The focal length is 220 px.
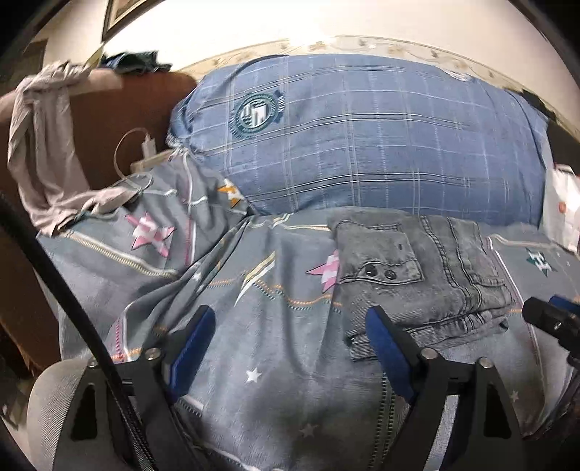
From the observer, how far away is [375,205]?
0.480 m

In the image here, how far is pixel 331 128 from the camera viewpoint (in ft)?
1.498

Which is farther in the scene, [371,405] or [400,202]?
[400,202]

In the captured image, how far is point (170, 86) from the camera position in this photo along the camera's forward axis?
491mm

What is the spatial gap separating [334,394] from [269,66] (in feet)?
2.230

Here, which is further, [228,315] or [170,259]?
[170,259]

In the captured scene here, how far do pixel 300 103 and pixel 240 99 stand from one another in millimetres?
157

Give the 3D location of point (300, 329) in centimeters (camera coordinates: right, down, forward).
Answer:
(1.3, 8.9, 23.0)

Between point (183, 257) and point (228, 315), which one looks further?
point (183, 257)

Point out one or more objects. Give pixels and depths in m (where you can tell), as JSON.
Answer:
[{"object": "grey garment", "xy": [39, 144]}, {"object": "brown headboard", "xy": [120, 120], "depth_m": 0.374}]

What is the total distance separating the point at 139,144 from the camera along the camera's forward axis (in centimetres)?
45.8

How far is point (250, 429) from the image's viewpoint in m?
0.140

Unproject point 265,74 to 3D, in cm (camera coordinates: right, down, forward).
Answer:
(-6.0, -45.1, 45.3)

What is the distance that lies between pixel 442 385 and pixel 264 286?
248 mm

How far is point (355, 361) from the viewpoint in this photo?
0.191 meters

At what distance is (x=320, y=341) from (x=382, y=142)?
1.459 feet

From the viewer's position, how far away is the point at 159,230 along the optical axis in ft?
1.150

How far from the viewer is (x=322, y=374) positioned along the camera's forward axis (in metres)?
0.184
